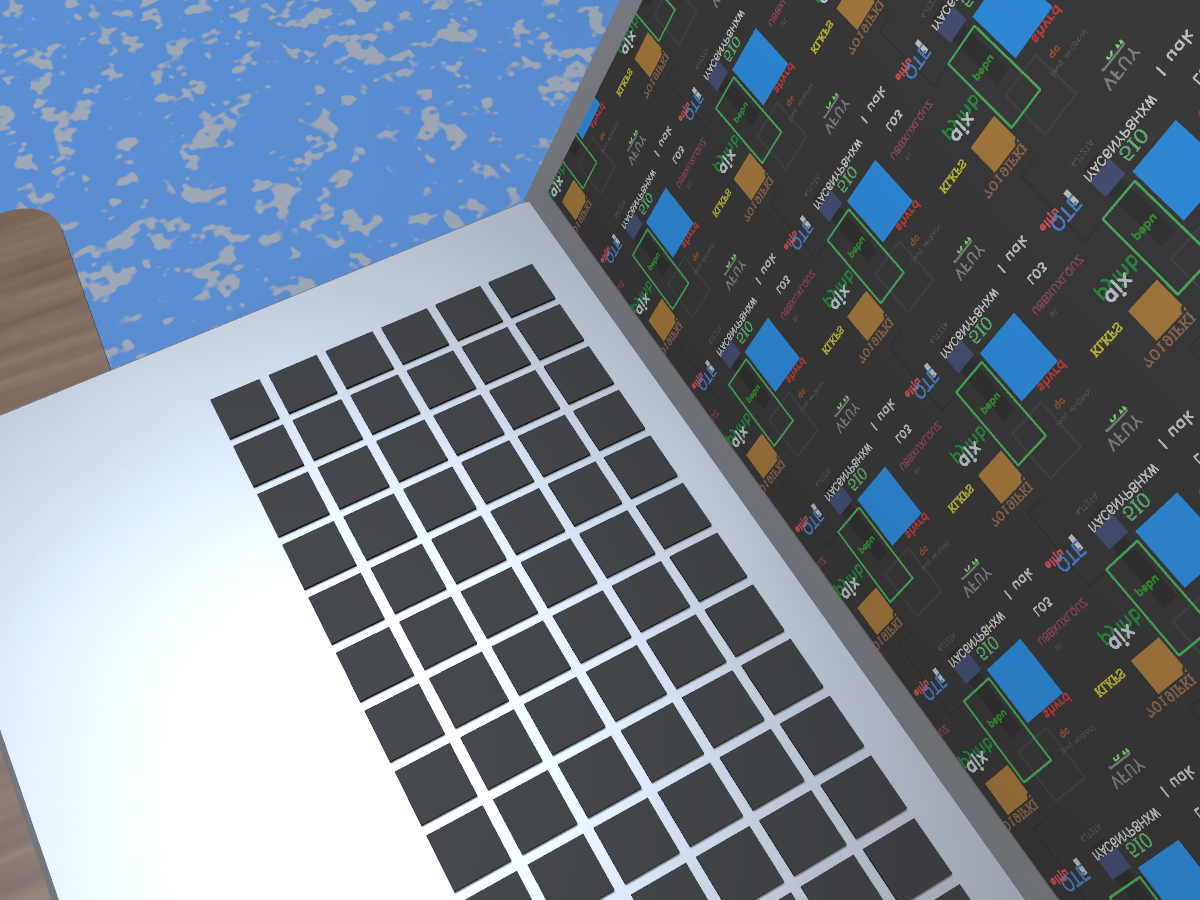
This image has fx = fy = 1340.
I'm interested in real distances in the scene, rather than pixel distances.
- Tell me the distance between point <637, 891> and point <1066, 561>. Answer in a sentence.
- The distance of point <637, 891> from point <1066, 561> is about 0.13 metres.
- Determine whether point <301, 608> or point <1099, 173> is closer to the camera. Answer in a sentence.
- Of point <1099, 173> and point <301, 608>, the one nearer the lens is point <1099, 173>.
- From where this photo was taken, how far away is point <1123, 484>? Answer in a sentence.
- The range from the camera to point <1123, 484> is 0.30 metres.
- From the camera, how far is point <1066, 561>? Answer in a sentence.
- The distance from the camera to point <1066, 561> is 0.31 metres.
- How far apart, point to point, are point <902, 861> and point <1123, 484>? Answer in a sentence.
- The direct distance between point <902, 861> and point <1123, 484> works out to 0.11 metres.
